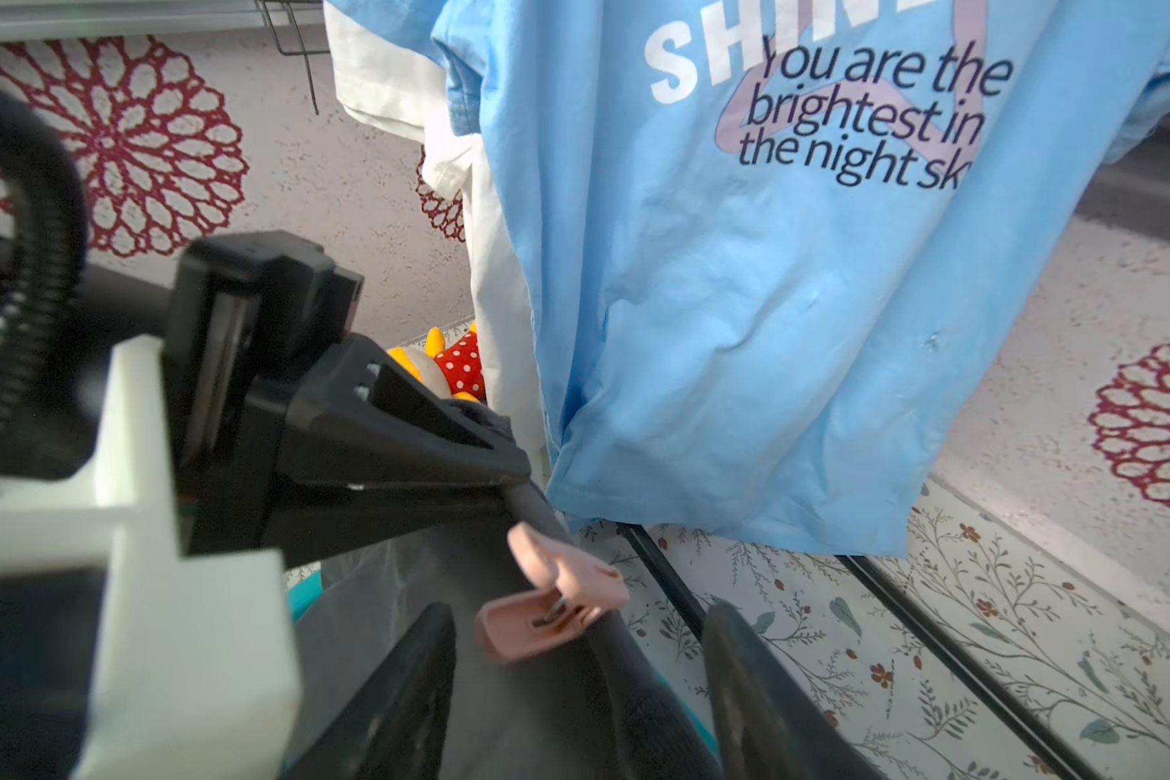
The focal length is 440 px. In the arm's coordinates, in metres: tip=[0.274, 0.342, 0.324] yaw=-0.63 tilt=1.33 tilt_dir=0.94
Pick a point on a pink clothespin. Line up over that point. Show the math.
Pink clothespin: at (531, 626)
Where the gripper would land: below the picture
Offset right in the picture: about -0.013 m
Offset up in the picture: about 0.006 m
Picture right, in the arm's axes = (cos(yaw), sin(yaw)) = (cos(-0.63), sin(-0.63)) = (0.808, -0.589)
Picture up, in the arm's axes = (-sin(yaw), cos(yaw)) = (0.589, 0.808)
Move = offset right * picture right + offset up * picture up = -0.013 * (0.808, -0.589) + 0.006 * (0.589, 0.808) = (-0.007, 0.013) m
Target = tip + move = (0.274, 0.342) + (-0.007, 0.013) = (0.267, 0.355) m
Distance to move = sqrt((-0.007)^2 + 0.013^2) = 0.015 m
Lined up before the move (within 0.02 m)? 0.015 < 0.02, so yes
